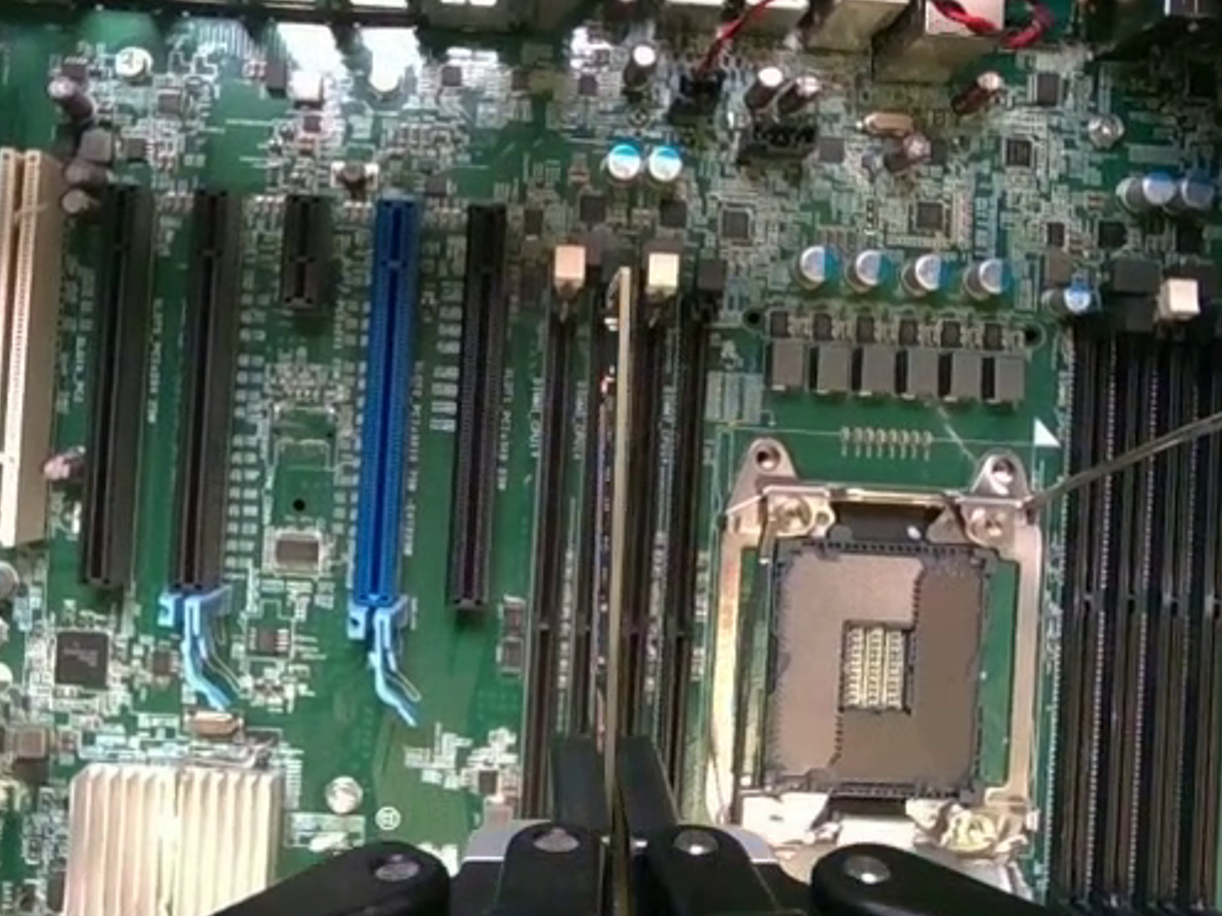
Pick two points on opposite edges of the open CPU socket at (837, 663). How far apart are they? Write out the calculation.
Real size ≈ 7.6 cm
Edge pixels: (714, 658), (1035, 672)
Apparent size = √((1035 − 714)² + (672 − 658)²) = 321 px
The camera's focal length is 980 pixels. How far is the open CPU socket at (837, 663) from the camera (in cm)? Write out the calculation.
Distance from the camera = focal length × real size / apparent size = 980 × 7.6 / 321 = 23.2 cm
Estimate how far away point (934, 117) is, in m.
0.229
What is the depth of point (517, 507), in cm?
22.4
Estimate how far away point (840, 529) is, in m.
0.224
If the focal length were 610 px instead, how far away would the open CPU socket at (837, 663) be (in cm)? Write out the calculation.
Distance from the camera = focal length × real size / apparent size = 610 × 7.6 / 321 = 14.4 cm
